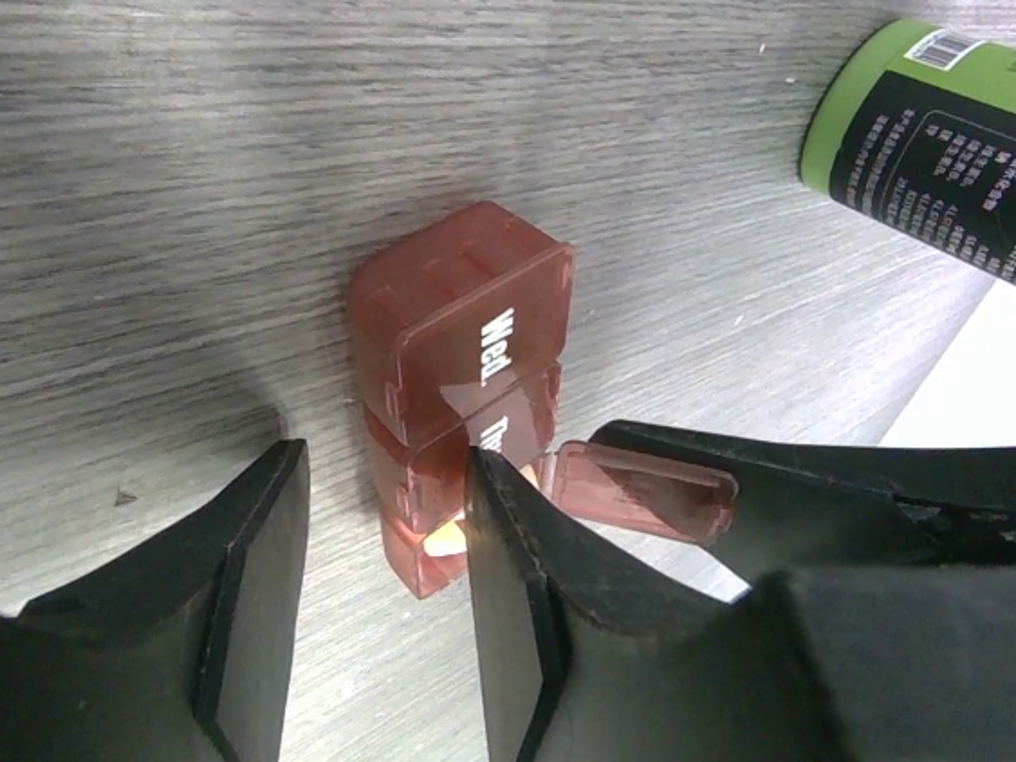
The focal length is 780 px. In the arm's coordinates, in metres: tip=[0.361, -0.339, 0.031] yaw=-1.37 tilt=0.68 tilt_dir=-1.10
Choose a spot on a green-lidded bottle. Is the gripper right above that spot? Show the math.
Green-lidded bottle: pixel (979, 141)
Going straight down, the gripper lands at: (380, 455)
Gap right in the image: about 0.154 m
Gap up in the image: about 0.032 m
Image right, in the arm's axes = (cos(yaw), sin(yaw)) = (cos(-1.37), sin(-1.37)) = (0.199, -0.980)
Image up, in the arm's axes = (-sin(yaw), cos(yaw)) = (0.980, 0.199)
Move = gap right * image right + gap up * image up = 0.154 * (0.199, -0.980) + 0.032 * (0.980, 0.199) = (0.062, -0.145) m
Target = tip + move = (0.361, -0.339) + (0.062, -0.145) = (0.423, -0.484) m
Distance to move = sqrt(0.062^2 + (-0.145)^2) = 0.158 m
Lined up (within 0.02 m)? 0.158 >= 0.02, so no
